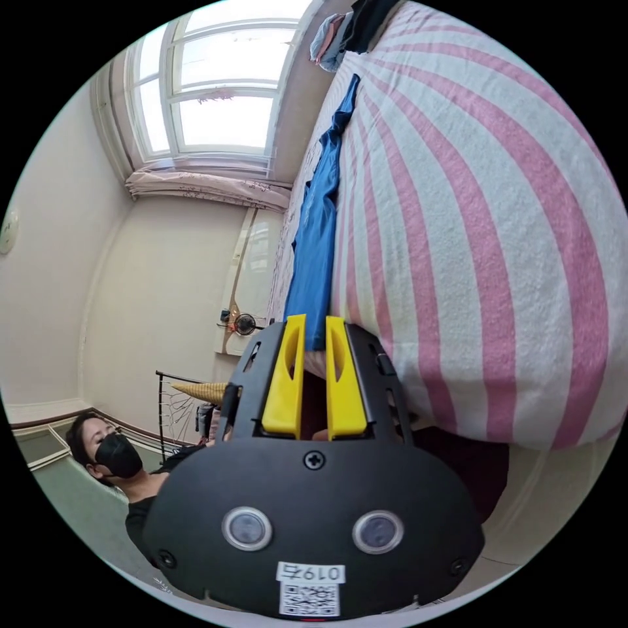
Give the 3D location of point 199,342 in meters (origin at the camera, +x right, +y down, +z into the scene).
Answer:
(-1.869, 0.383, 2.582)

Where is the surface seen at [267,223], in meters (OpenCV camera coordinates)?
(-0.936, -1.821, 3.189)

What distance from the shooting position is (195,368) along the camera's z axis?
2.491 m

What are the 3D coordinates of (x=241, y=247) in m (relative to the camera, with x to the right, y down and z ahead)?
(-1.348, -1.272, 3.009)

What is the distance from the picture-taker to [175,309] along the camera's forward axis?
2534 millimetres

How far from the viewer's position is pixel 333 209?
0.380 metres

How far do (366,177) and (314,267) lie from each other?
9.71 inches

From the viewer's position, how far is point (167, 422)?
2.193 meters

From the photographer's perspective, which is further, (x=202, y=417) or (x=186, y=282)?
(x=186, y=282)

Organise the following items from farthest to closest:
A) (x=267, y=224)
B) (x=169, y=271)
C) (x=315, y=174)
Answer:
(x=267, y=224), (x=169, y=271), (x=315, y=174)

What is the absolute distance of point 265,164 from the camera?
258.3 cm

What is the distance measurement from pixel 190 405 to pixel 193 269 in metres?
2.303

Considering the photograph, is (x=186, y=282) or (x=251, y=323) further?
(x=186, y=282)

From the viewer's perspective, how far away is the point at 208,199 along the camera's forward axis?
295.4cm

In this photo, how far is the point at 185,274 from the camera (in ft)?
8.774

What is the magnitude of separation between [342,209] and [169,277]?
3480 millimetres

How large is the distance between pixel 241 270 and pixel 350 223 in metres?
3.054

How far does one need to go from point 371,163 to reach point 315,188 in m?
0.573

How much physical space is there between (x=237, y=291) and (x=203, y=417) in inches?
80.05

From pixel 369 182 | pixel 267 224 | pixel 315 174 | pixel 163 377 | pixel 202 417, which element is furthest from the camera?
pixel 267 224

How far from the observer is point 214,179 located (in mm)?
2460

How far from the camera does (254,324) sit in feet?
7.055
